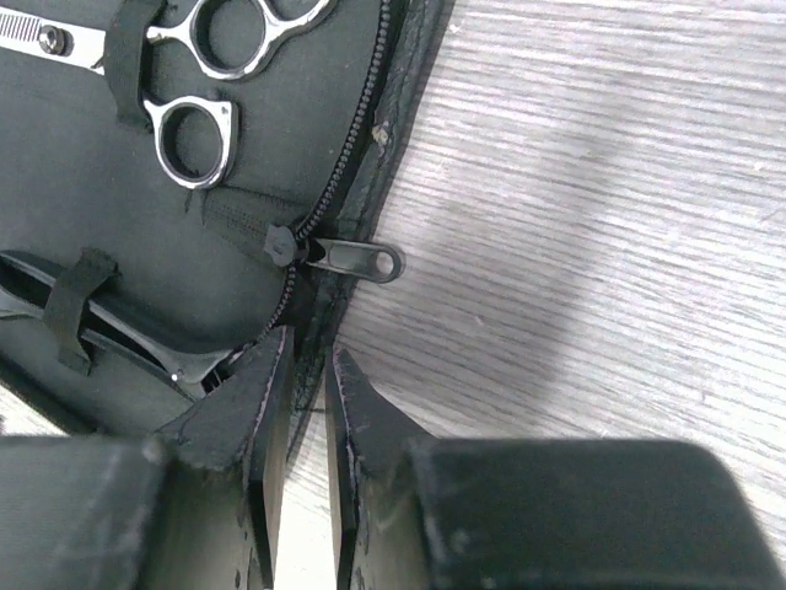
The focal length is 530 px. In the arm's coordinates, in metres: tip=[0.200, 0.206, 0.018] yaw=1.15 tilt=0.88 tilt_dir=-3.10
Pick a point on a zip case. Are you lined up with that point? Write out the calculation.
Zip case: at (103, 275)
Going straight down, the gripper lands at: (310, 355)
Offset right in the image ≈ -0.075 m
Offset up in the image ≈ 0.020 m
Image right, in the arm's axes = (cos(yaw), sin(yaw)) = (cos(1.15), sin(1.15)) = (0.408, 0.913)
Image up, in the arm's axes = (-sin(yaw), cos(yaw)) = (-0.913, 0.408)
Move = offset right × image right + offset up × image up = -0.075 × (0.408, 0.913) + 0.020 × (-0.913, 0.408) = (-0.049, -0.060) m
Target = tip + move = (0.200, 0.206) + (-0.049, -0.060) = (0.151, 0.146) m
Distance to move = √((-0.049)² + (-0.060)²) = 0.077 m
Lined up (within 0.02 m)? 0.077 ≥ 0.02, so no
